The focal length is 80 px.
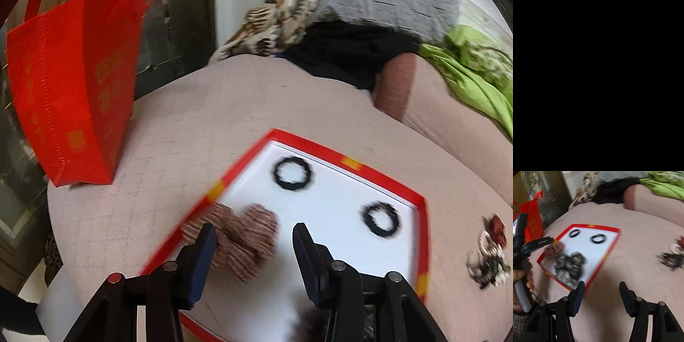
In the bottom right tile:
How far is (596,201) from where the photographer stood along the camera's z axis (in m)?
0.63

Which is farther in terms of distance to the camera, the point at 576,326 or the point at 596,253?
the point at 596,253

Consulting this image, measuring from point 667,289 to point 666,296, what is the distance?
1.8cm

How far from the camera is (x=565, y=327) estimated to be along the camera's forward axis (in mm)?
39

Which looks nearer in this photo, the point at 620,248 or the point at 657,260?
the point at 657,260

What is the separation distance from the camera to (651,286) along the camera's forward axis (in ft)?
0.53

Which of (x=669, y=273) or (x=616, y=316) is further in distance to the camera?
(x=669, y=273)

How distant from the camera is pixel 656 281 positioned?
16.7 cm

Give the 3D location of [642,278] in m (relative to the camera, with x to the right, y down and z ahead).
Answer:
(0.112, 0.056, 0.182)

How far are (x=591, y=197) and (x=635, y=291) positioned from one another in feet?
2.85

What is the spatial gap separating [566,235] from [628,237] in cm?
29.1

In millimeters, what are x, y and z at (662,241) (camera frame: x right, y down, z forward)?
(246, -62, 242)

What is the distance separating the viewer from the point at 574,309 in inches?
2.54

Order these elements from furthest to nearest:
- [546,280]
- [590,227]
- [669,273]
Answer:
[590,227]
[546,280]
[669,273]

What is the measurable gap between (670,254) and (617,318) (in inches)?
8.44

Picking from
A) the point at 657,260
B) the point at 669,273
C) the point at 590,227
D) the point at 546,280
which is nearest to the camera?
the point at 669,273

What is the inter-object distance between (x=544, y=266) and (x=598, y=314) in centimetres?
27.0

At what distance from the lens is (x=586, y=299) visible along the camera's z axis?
0.579ft

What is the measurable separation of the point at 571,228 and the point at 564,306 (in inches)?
16.07

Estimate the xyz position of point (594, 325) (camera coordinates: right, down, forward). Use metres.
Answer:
(-0.010, 0.152, 0.133)

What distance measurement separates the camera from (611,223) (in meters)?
0.37

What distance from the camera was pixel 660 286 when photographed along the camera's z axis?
0.15 metres

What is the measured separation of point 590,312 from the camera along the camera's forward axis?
155 mm
